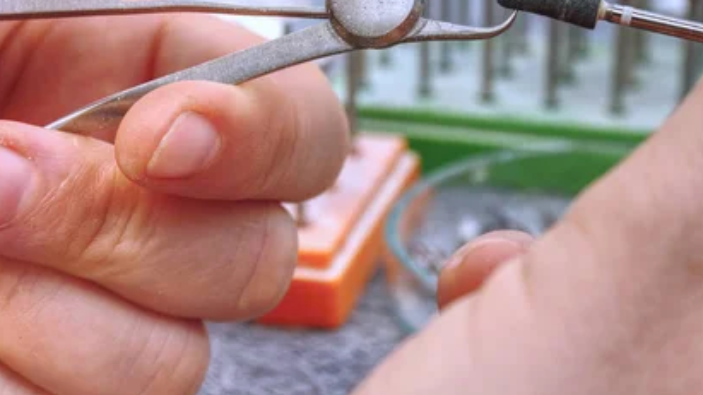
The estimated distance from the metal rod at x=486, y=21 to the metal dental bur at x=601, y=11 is 199 mm.
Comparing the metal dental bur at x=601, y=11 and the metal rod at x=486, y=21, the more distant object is the metal rod.
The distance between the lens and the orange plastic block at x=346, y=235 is 332 mm.
